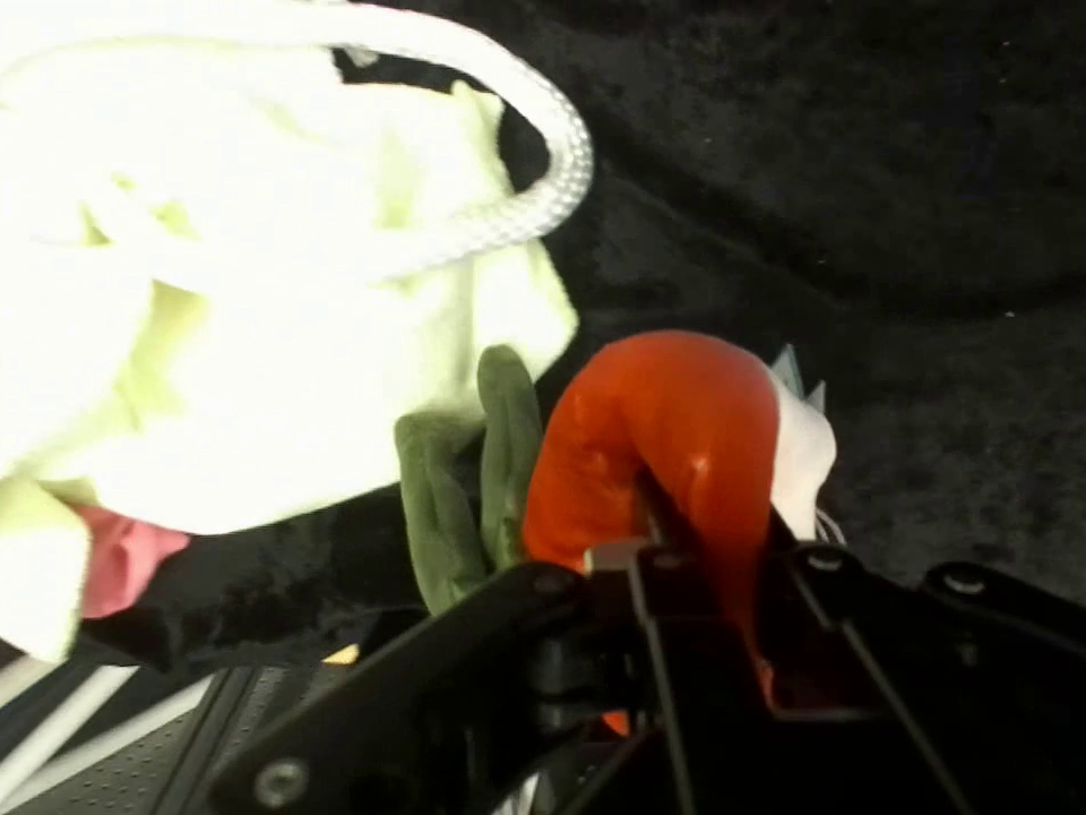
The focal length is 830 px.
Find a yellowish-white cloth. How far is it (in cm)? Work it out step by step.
Location: (190, 400)
Opposite edges: (32, 59), (277, 519)
Apparent span = √((277 - 32)² + (519 - 59)²) = 521 px
Actual span ≈ 16.0 cm
Depth = focal length · actual span / apparent span = 830 · 16.0 / 521 = 25.5 cm
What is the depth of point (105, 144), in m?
0.250
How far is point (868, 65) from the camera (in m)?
0.259
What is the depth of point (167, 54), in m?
0.243
